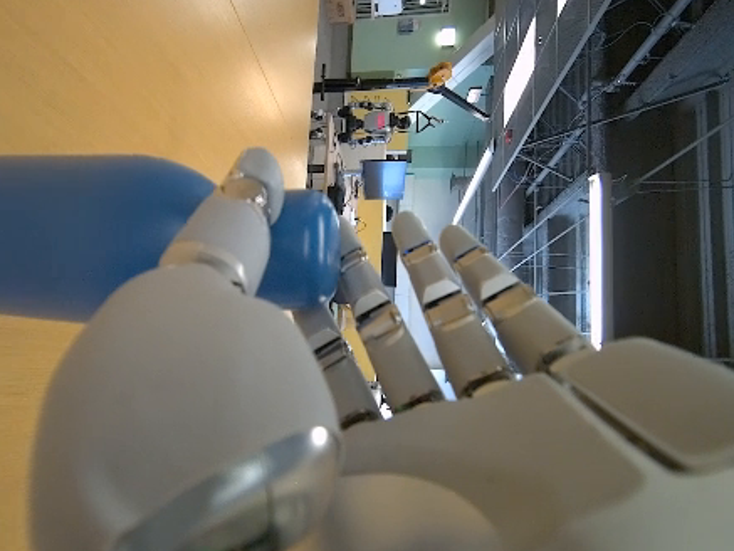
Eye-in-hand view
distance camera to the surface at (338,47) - 6.166 meters.
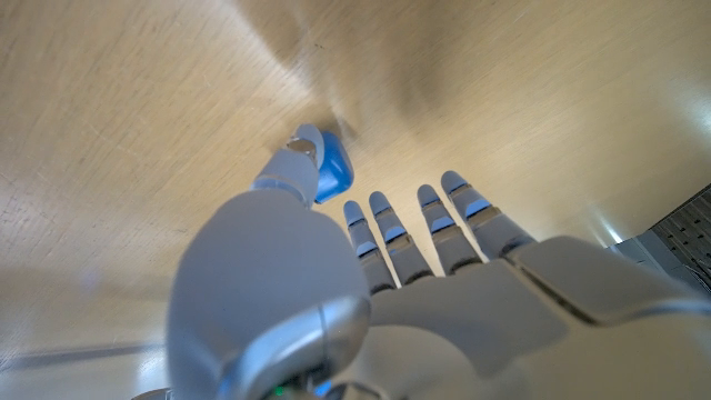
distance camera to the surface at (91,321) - 0.344 meters.
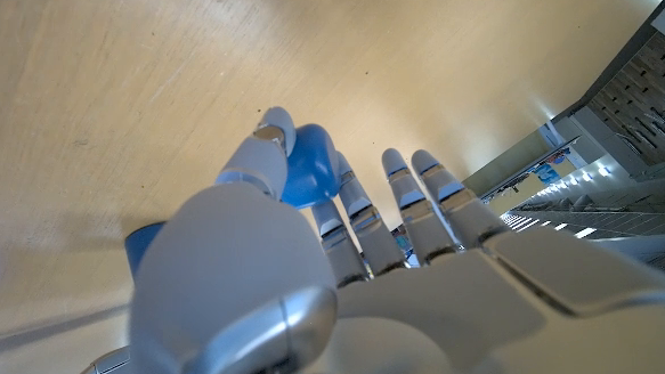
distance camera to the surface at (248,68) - 0.216 meters.
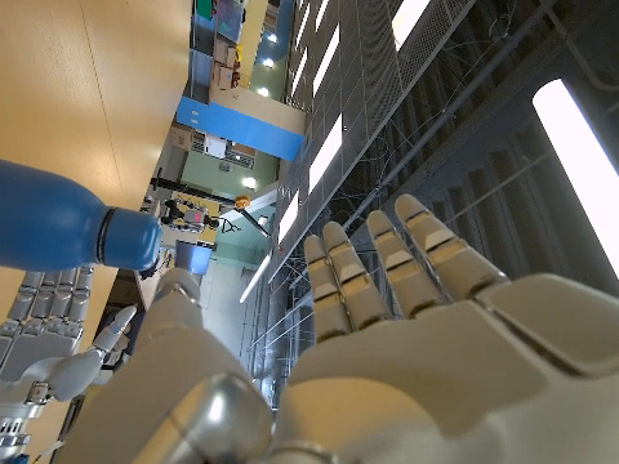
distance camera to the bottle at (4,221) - 0.178 meters.
